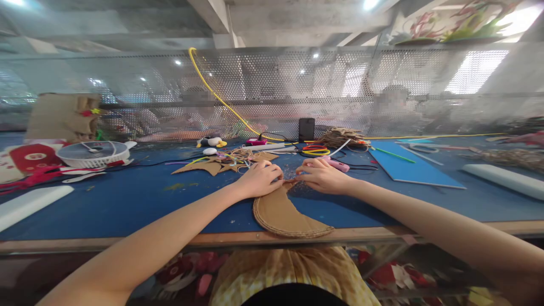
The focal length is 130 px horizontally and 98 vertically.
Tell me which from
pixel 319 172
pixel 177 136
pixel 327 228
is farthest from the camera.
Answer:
pixel 177 136

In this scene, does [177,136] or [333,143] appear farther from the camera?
[177,136]

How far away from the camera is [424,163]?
0.455m

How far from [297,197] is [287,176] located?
0.342 feet

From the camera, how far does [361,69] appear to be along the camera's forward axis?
12.584 ft

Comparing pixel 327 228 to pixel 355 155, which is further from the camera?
pixel 355 155

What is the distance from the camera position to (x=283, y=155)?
551mm

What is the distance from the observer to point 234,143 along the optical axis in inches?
28.00

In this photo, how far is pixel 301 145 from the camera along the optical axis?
0.659 m

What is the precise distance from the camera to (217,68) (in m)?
3.177

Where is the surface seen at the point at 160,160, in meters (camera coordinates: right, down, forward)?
(-0.462, 0.041, 0.543)

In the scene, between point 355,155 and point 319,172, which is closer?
point 319,172

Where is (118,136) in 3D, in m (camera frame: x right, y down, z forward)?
(-0.998, -0.136, 0.854)

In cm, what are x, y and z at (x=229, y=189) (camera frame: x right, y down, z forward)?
(-9.4, 10.2, 28.1)

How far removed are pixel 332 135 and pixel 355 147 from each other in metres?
0.125

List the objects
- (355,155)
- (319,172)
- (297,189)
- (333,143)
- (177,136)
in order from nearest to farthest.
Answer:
(319,172)
(297,189)
(355,155)
(333,143)
(177,136)

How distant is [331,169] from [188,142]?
2.507ft

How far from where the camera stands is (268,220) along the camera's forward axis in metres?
0.255

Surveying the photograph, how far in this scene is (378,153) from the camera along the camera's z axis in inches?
21.09

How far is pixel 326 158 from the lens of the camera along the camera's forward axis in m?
0.469

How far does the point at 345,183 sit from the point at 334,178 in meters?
0.024

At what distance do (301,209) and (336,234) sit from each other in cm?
7.7

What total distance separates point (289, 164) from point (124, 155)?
67.1cm
